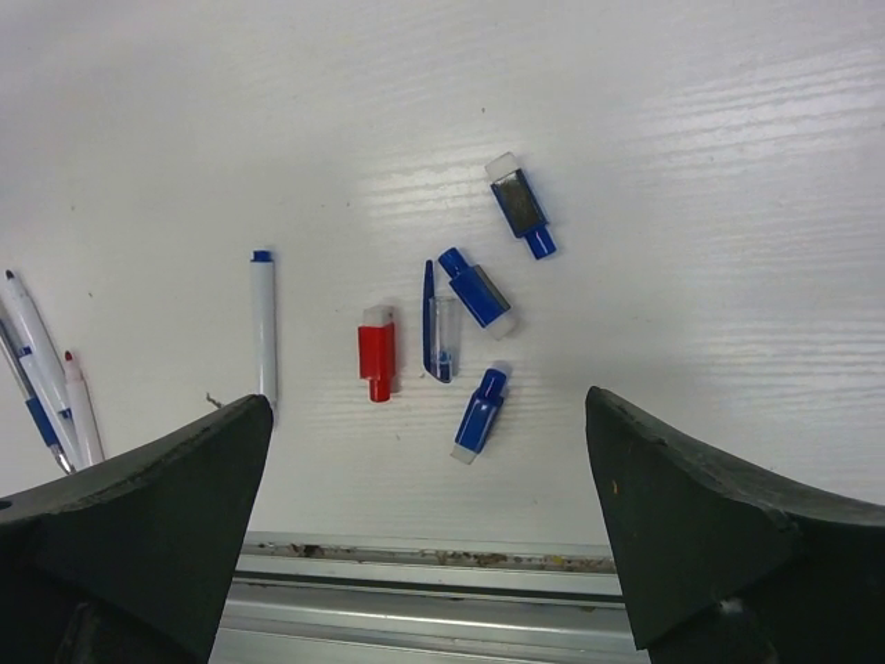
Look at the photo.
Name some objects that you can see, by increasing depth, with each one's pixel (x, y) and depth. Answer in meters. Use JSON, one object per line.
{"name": "blue glue bottle", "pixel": [520, 208], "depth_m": 0.200}
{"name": "blue glue bottle", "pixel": [470, 284], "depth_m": 0.211}
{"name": "blue glue bottle", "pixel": [486, 403], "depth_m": 0.220}
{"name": "blue pen", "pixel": [440, 314], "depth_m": 0.228}
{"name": "white marker", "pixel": [264, 329], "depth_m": 0.257}
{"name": "white marker", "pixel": [85, 425], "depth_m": 0.303}
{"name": "white marker", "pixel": [26, 321], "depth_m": 0.304}
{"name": "white marker", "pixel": [64, 428], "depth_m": 0.307}
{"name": "blue pen", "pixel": [32, 401], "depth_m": 0.308}

